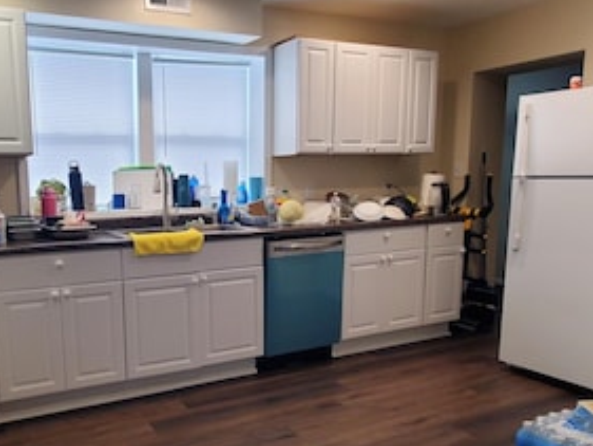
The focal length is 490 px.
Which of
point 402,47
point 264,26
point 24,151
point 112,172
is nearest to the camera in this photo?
point 24,151

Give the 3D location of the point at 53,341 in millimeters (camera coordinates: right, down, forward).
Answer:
(-1300, 629, 2349)

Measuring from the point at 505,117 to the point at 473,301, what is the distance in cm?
174

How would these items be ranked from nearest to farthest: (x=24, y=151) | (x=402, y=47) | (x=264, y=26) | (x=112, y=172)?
1. (x=24, y=151)
2. (x=112, y=172)
3. (x=264, y=26)
4. (x=402, y=47)

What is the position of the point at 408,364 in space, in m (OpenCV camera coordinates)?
(0.68, 0.95, 3.51)

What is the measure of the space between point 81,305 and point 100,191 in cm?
103

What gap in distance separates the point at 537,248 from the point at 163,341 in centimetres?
234

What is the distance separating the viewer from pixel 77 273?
7.87 feet

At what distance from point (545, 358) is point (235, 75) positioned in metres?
2.80

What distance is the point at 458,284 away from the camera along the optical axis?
411cm

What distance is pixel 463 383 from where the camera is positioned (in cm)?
326

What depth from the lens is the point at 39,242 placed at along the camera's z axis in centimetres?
242

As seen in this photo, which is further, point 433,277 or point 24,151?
point 433,277

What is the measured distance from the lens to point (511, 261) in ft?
11.5

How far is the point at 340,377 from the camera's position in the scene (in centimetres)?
322

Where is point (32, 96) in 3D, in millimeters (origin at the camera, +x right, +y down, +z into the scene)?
(-1726, -826, 2859)

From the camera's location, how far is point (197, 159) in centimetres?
362

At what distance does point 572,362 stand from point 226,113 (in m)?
2.73

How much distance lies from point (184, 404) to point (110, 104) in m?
2.03

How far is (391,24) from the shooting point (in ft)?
14.6

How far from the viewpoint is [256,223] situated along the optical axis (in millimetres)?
3399

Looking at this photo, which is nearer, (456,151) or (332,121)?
(332,121)
